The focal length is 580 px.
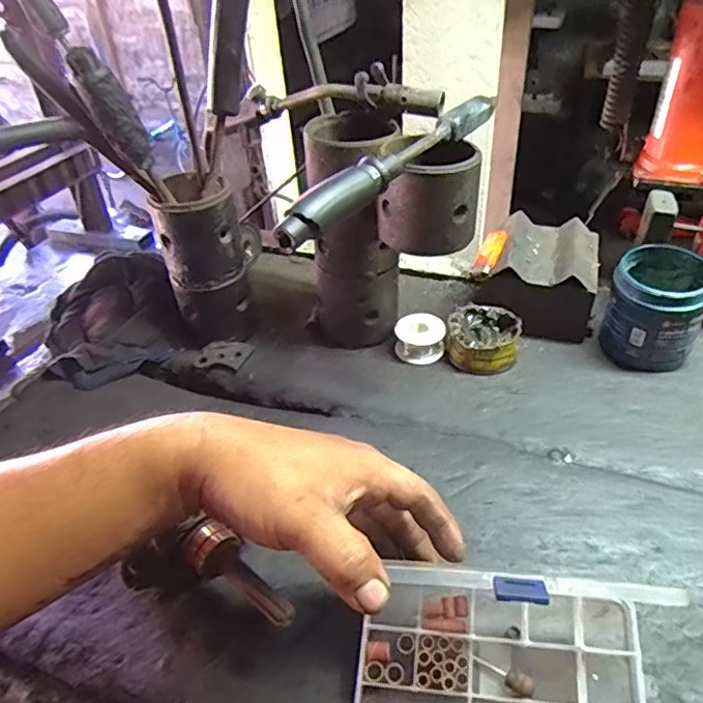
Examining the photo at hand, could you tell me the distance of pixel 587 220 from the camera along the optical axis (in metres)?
1.112

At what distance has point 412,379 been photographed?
1.984 ft

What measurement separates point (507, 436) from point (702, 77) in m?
0.577

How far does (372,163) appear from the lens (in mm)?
431

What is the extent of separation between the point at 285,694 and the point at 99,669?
0.423ft

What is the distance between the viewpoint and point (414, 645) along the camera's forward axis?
37.2 cm

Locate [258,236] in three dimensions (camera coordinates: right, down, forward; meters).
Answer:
(-0.122, -0.155, 0.782)

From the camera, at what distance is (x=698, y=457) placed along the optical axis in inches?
19.71

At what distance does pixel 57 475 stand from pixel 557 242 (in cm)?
54.5

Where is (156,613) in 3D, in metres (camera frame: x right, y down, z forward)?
(-0.140, 0.190, 0.444)

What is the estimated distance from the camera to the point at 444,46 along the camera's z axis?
28.63 inches

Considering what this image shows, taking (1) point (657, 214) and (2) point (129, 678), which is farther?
(1) point (657, 214)

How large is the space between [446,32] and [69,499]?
2.243ft

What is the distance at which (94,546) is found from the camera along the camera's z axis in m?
0.317

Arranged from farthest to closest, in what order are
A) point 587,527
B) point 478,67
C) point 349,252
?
point 478,67 → point 349,252 → point 587,527

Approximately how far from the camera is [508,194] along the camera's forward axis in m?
1.127

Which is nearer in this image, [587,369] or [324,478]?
[324,478]

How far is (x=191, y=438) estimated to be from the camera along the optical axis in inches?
12.45

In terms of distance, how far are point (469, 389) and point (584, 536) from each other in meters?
0.182

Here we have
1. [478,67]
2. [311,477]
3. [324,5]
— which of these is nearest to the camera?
[311,477]

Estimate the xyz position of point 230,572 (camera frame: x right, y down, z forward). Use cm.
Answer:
(-7.9, 14.7, 40.2)

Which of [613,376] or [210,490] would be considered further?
[613,376]

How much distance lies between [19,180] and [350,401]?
8.215 feet
